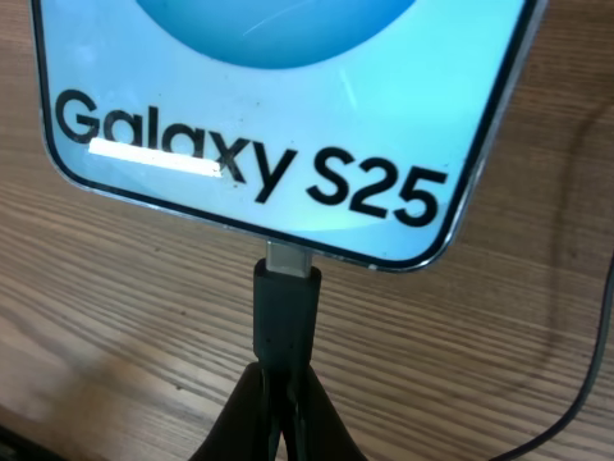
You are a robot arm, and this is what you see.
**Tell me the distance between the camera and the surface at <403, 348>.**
27.3 cm

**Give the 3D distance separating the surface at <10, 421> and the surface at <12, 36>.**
35.9 cm

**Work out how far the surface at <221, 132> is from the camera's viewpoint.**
6.1 cm

